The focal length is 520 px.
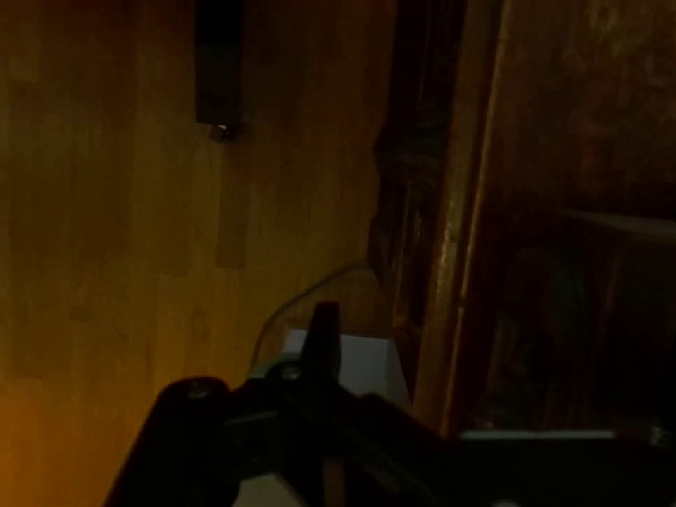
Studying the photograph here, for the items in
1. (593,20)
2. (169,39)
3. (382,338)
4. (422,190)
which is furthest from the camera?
(382,338)

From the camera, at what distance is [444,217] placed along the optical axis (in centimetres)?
21.8

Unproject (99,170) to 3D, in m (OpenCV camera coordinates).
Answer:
(-0.455, -0.159, 1.043)

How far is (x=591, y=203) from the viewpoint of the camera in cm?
19.9

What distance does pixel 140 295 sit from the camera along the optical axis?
1.09 meters

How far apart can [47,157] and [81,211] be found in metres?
0.12

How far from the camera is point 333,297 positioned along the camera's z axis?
1085mm

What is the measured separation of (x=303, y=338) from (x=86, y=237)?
474 mm

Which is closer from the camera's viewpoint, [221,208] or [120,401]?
[221,208]

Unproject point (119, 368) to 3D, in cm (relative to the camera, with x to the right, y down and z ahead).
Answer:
(-45.6, 24.3, 113.2)

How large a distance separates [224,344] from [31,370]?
40.2 centimetres

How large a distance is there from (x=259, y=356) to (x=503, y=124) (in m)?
0.99

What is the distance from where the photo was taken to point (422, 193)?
0.36 meters

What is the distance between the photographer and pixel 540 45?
0.19 m

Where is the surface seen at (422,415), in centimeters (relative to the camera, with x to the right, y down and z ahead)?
(4.0, 7.6, 23.8)

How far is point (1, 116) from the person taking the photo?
102.7 centimetres

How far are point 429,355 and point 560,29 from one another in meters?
0.14

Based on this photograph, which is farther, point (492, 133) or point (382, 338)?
point (382, 338)

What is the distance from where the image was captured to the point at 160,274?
1.08 meters

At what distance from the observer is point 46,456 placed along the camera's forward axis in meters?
1.18

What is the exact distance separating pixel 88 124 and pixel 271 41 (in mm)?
379

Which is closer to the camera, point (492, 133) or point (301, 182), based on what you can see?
point (492, 133)

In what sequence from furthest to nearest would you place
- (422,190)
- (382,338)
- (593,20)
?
1. (382,338)
2. (422,190)
3. (593,20)
